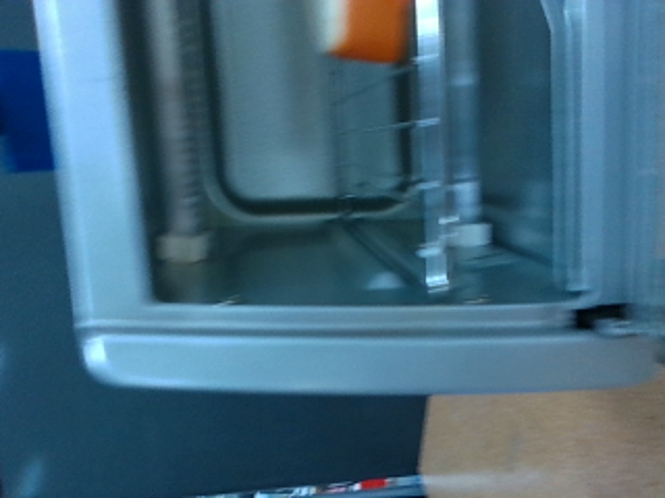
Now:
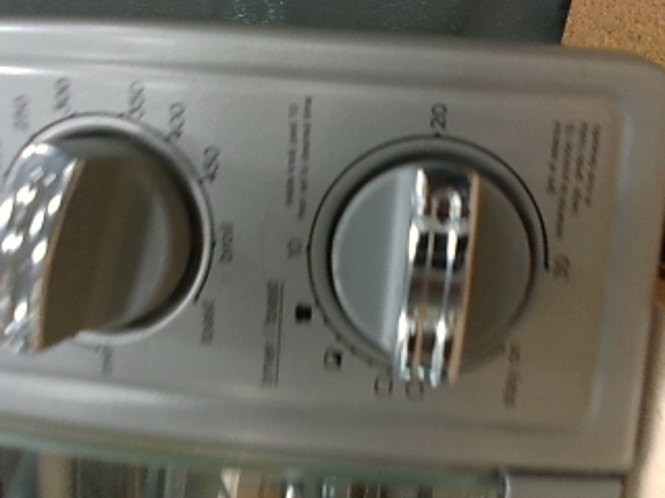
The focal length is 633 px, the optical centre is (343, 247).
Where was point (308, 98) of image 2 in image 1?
out of view
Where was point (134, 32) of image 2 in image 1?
out of view
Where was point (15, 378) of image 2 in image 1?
out of view
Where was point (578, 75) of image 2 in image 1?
out of view
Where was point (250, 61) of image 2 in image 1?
out of view
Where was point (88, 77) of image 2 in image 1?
out of view
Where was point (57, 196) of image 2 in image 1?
out of view
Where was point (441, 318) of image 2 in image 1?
out of view
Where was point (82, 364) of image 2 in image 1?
out of view
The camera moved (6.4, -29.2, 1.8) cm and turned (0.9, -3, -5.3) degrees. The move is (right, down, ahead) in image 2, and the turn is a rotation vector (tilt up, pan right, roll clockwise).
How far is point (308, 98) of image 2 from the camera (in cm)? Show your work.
In image 1: out of view, so can't triangulate
Depth by eye ≈ 11.3 cm
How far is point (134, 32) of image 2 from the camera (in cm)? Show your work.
In image 1: out of view, so can't triangulate
Depth by eye ≈ 11.5 cm
